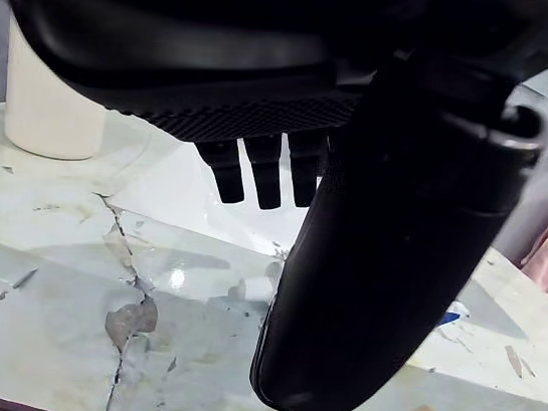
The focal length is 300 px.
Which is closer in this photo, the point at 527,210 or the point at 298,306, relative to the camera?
the point at 298,306

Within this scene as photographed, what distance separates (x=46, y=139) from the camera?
0.265m

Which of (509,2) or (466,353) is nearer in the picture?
(509,2)

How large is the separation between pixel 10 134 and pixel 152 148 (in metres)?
0.169

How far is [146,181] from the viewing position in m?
0.324

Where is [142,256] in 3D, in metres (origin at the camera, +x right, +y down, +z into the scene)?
(-0.090, 0.036, 0.215)

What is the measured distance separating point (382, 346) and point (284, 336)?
2.1 cm

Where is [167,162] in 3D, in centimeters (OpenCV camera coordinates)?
(-13.7, -5.5, 40.7)

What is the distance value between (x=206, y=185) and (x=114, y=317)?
1.174ft

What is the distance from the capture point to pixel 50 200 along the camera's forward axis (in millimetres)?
230

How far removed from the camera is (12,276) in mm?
172

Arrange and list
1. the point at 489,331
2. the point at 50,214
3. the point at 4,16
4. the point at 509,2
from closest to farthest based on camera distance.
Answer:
1. the point at 509,2
2. the point at 50,214
3. the point at 489,331
4. the point at 4,16

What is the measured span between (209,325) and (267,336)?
12.5 cm

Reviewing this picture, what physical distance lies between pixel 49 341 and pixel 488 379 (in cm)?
31.3

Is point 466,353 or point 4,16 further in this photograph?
point 4,16

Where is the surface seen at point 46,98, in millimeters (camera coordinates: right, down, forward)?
(-174, -81, 251)

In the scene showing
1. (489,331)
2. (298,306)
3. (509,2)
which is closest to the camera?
(509,2)

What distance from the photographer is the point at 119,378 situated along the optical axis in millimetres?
193

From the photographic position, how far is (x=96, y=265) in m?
0.192

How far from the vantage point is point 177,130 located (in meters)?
0.075

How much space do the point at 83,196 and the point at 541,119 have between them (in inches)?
11.06

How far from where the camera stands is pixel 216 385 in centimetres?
19.3

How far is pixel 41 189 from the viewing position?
0.774 feet
